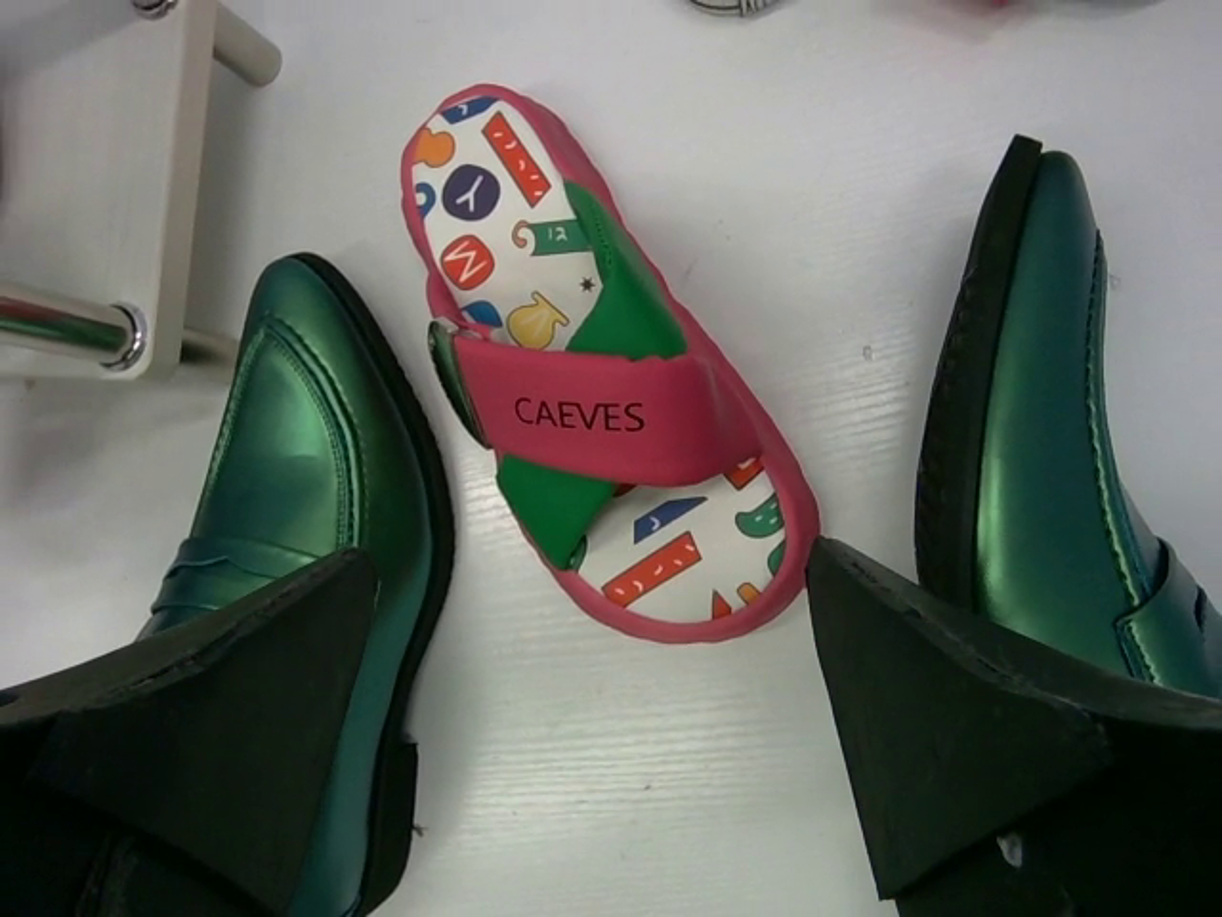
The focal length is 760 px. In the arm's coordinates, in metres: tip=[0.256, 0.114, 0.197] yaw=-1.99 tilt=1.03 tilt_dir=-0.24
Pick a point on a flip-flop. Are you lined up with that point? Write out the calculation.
Flip-flop: at (652, 482)
Where the gripper would land if it went straight down: (712, 559)
Error right in the picture ≈ -0.011 m
Error up in the picture ≈ 0.026 m
Picture right, in the arm's axes = (cos(yaw), sin(yaw)) = (cos(-1.99), sin(-1.99)) = (-0.407, -0.913)
Picture up, in the arm's axes = (-sin(yaw), cos(yaw)) = (0.913, -0.407)
Move = error right * picture right + error up * picture up = -0.011 * (-0.407, -0.913) + 0.026 * (0.913, -0.407) = (0.028, -0.001) m
New position = tip + move = (0.256, 0.114) + (0.028, -0.001) = (0.284, 0.113) m
Length of the move = sqrt(0.028^2 + (-0.001)^2) = 0.028 m
Lined up (within 0.02 m)? 0.028 >= 0.02, so no
